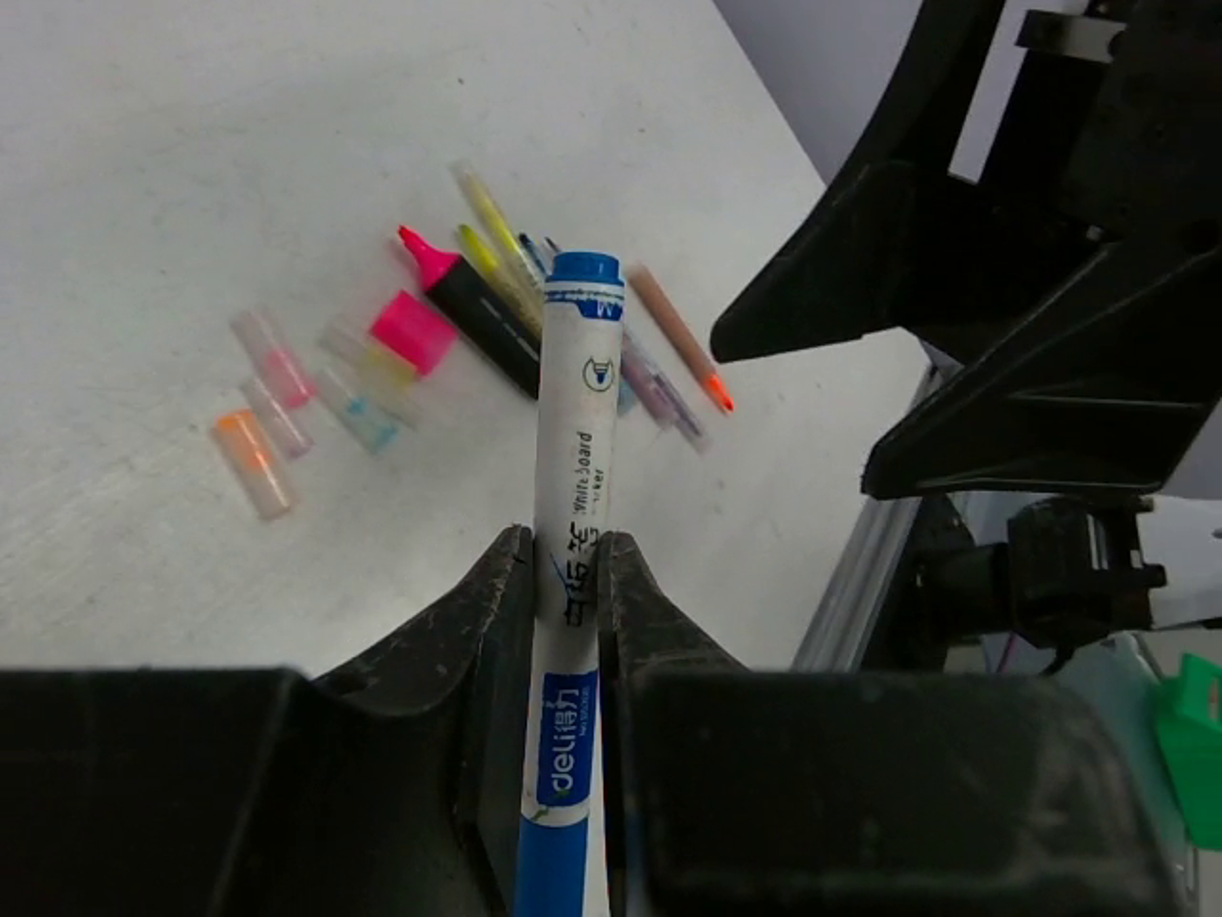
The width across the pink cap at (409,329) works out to 30 millimeters.
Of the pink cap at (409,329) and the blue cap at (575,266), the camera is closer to the blue cap.
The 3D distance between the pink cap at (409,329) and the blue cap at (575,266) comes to 194 millimeters.
